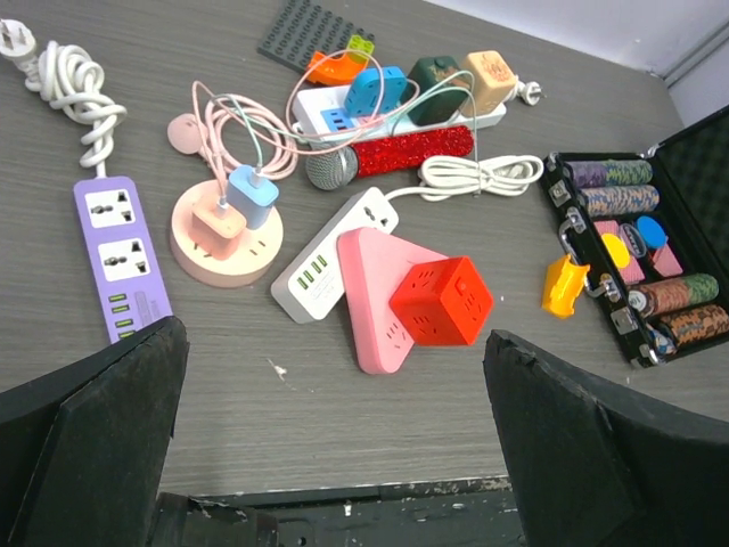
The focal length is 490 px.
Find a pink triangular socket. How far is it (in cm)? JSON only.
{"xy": [378, 256], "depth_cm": 45.5}
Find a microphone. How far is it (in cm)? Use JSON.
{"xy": [378, 156], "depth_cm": 54.8}
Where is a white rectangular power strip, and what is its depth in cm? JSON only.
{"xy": [309, 285], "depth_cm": 44.2}
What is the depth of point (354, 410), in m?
0.45
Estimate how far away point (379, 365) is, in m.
0.44
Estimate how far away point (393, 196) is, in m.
0.55
